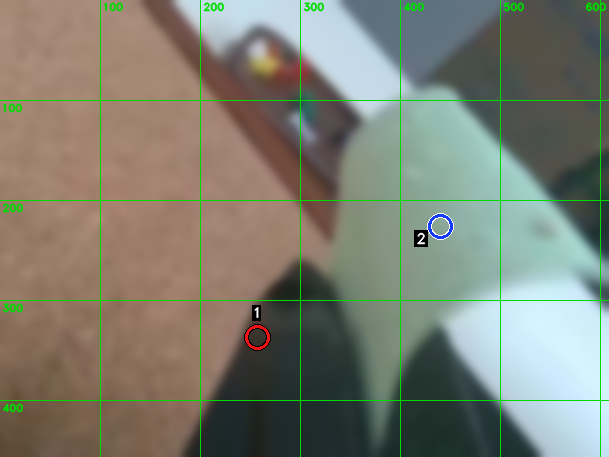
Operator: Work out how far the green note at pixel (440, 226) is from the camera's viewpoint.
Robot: 3.3 inches
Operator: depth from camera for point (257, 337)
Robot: 3.0 inches
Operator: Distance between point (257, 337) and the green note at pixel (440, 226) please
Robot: 0.9 inches
